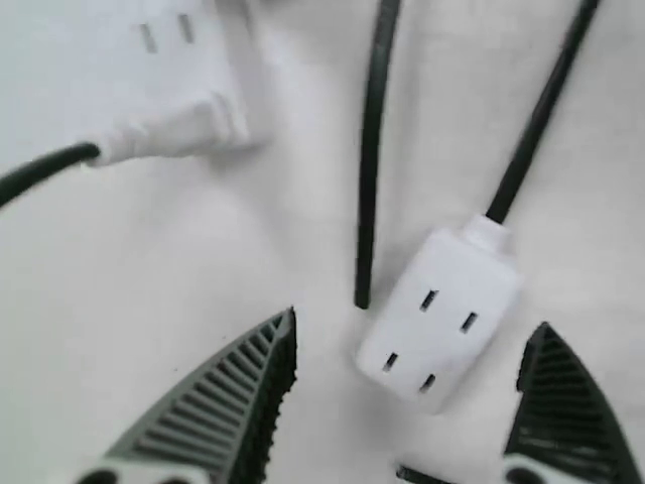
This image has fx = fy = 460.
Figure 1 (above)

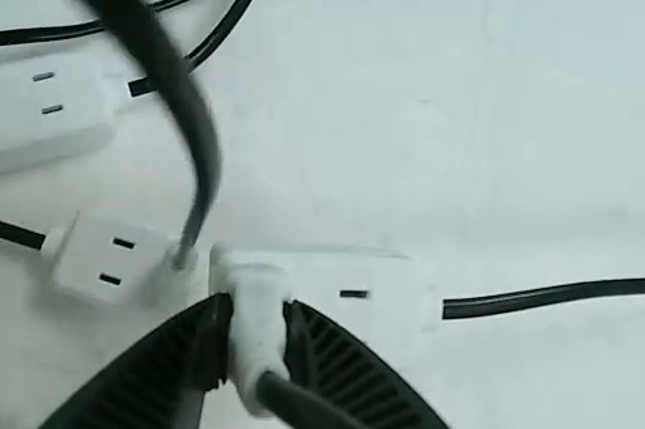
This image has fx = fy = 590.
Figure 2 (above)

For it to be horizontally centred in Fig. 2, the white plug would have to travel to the right.
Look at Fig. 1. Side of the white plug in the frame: right.
